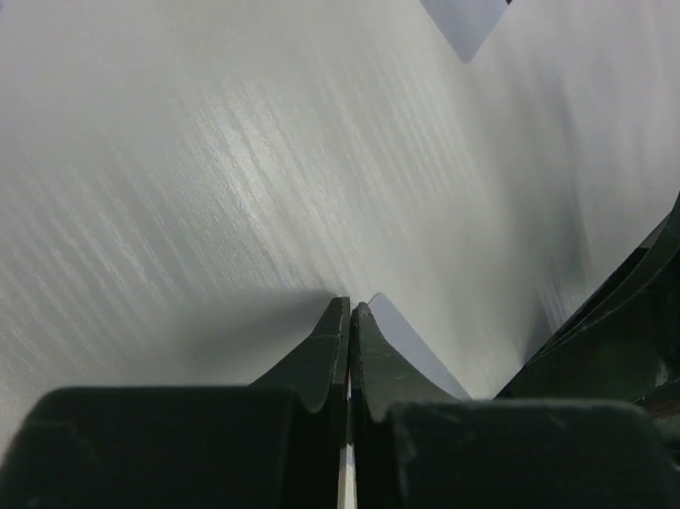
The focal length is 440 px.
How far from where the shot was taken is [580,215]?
8.58 inches

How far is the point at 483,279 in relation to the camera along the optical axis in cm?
18.8

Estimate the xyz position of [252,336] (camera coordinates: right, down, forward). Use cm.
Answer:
(-2.8, 2.6, 13.9)

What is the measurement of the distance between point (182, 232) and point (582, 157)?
193 millimetres

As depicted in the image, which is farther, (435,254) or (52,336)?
(435,254)

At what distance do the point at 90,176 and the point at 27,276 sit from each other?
2.9 centimetres

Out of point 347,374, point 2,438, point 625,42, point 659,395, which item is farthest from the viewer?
point 625,42

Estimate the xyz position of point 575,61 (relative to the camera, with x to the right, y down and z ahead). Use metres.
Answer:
(0.112, -0.092, 0.204)

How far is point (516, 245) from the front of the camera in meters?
0.197

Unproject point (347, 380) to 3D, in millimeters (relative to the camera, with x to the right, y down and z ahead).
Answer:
(1, 25, 86)

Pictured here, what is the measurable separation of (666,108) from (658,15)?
0.166 ft

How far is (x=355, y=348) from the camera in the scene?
10.2 cm

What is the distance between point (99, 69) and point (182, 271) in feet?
0.185

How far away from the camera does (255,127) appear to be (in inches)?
5.23

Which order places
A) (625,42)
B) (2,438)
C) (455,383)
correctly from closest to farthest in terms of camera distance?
(2,438), (455,383), (625,42)

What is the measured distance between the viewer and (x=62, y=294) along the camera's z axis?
0.112 meters

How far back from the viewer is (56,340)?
0.112 meters

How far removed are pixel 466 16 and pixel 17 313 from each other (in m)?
0.179

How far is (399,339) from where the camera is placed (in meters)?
0.168

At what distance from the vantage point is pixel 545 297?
0.691 feet

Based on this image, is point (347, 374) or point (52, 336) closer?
point (347, 374)

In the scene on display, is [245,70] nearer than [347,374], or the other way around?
[347,374]

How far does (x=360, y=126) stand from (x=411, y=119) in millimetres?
23
